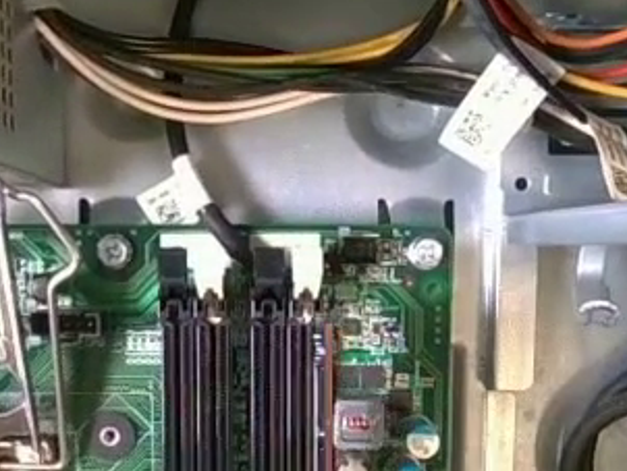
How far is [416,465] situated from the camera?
0.185 meters

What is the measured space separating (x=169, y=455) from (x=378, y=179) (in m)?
0.083

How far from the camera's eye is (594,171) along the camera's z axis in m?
0.200

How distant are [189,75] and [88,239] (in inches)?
1.72

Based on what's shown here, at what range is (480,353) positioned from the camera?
0.203 metres

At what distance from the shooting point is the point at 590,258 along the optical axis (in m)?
0.191

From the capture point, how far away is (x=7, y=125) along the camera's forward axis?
6.02 inches

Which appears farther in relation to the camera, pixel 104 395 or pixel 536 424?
pixel 536 424

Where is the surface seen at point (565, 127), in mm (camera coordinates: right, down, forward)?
(56, -24, 189)

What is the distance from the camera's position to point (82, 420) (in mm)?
187

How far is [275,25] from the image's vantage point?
201 mm

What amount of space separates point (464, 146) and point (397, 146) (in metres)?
0.032

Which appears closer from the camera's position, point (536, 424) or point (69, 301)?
point (69, 301)

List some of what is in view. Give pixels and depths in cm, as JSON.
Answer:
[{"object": "green motherboard", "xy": [100, 463], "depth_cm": 18.7}]

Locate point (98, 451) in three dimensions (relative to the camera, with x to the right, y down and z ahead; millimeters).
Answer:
(-51, 51, 187)

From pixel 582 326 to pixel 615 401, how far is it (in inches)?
0.80

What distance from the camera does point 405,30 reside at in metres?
0.190
